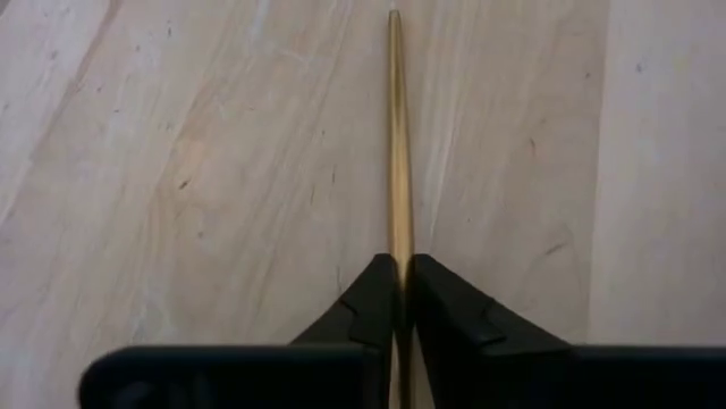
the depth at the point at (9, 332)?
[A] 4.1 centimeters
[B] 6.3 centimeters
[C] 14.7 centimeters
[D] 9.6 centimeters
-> [D]
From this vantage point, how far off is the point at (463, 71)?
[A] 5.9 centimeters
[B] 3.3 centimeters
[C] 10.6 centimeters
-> [C]
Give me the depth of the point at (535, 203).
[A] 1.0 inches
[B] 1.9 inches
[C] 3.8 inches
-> [C]
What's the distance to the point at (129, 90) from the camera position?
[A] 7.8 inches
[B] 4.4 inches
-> [B]
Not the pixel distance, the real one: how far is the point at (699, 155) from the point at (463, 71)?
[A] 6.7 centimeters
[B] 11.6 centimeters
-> [A]
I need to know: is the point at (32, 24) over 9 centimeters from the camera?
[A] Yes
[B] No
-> [A]
